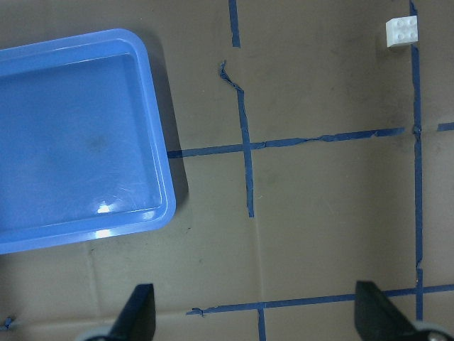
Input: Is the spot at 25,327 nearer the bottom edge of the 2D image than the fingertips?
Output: yes
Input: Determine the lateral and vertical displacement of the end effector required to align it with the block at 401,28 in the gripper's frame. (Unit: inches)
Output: right by 8.1 in and up by 8.2 in
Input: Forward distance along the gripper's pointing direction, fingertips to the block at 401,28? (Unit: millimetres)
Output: about 282 mm
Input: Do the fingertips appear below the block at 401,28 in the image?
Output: yes
